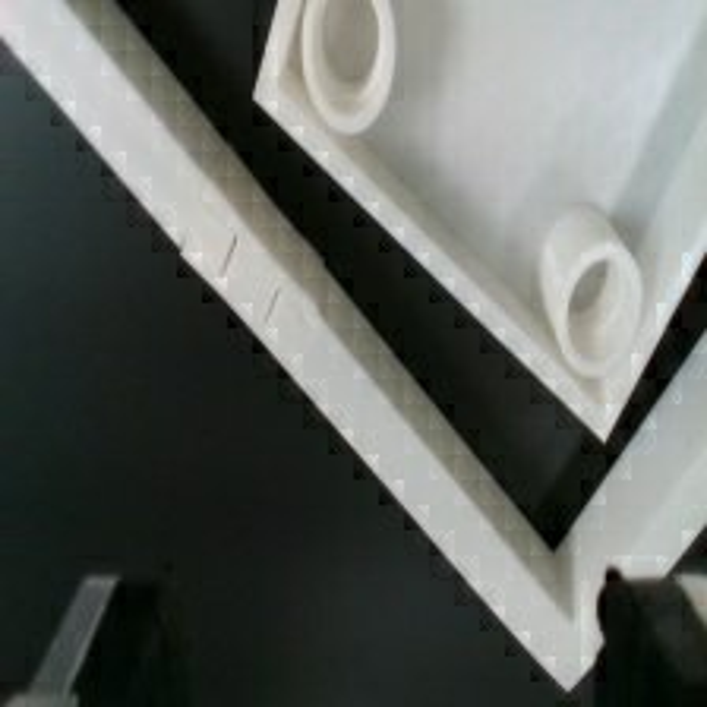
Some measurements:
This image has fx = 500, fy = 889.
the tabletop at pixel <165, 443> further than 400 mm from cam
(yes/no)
no

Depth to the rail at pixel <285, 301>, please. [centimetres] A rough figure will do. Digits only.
20

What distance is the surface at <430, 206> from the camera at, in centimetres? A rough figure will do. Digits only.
21

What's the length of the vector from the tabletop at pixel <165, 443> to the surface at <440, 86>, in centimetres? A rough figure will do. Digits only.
16

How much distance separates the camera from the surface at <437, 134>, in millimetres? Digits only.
205

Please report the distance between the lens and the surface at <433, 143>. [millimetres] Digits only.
206

